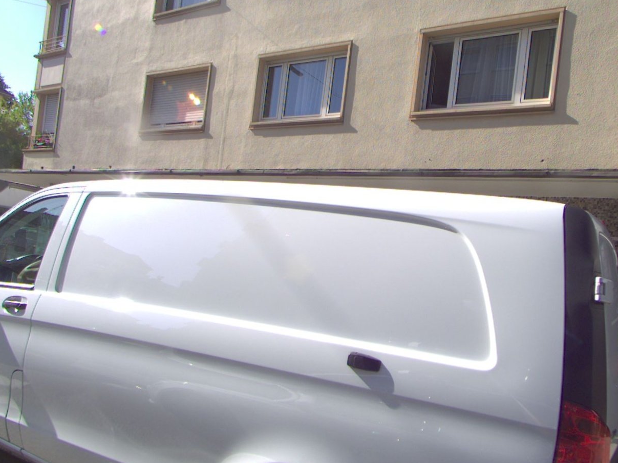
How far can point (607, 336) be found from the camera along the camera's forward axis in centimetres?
133

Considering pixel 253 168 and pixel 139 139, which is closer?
pixel 253 168

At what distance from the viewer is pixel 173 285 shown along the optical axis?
2396mm

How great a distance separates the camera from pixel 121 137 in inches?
532

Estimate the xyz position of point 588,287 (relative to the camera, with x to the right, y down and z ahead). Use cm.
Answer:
(77, 15, 133)

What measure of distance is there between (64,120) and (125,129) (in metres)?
2.89

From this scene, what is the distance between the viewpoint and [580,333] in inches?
55.5

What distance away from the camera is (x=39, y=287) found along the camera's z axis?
2.98m

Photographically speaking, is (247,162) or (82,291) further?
(247,162)

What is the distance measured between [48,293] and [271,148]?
780 cm

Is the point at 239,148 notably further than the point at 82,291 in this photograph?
Yes

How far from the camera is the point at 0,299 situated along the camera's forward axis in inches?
123

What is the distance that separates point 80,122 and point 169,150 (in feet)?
13.0

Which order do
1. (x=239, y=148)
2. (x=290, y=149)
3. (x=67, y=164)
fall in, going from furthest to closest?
(x=67, y=164)
(x=239, y=148)
(x=290, y=149)

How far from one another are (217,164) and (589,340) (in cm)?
1045

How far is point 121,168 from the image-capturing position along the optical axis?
13384 millimetres

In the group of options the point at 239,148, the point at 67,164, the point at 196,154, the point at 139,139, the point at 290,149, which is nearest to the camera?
the point at 290,149

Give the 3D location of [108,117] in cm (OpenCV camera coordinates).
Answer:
(-517, -281, 1399)

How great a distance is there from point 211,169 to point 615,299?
10499 millimetres

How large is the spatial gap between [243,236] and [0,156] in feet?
133

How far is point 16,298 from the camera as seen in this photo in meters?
3.04

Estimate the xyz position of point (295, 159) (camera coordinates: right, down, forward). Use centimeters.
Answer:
(-25, -132, 1002)

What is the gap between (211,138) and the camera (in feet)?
37.9
